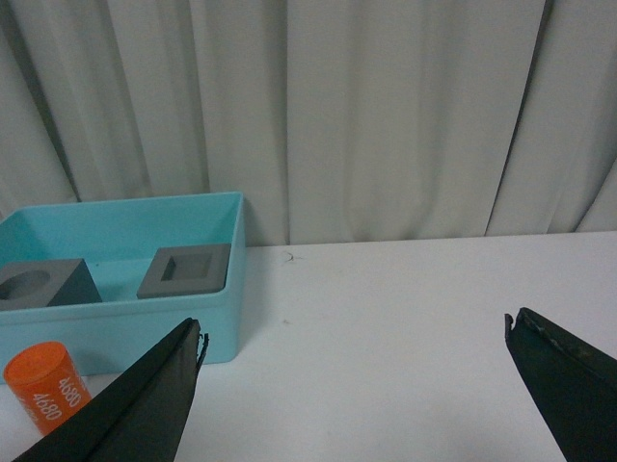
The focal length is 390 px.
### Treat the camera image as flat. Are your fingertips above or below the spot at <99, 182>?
Below.

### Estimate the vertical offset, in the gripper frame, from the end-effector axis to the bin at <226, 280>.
162 millimeters down.

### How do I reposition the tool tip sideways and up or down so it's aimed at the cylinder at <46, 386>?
226 millimeters to the left; 197 millimeters down.

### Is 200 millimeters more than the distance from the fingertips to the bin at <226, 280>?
No.

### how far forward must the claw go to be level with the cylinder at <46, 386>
Roughly 134 millimeters.

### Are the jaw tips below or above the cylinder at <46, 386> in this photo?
Above.

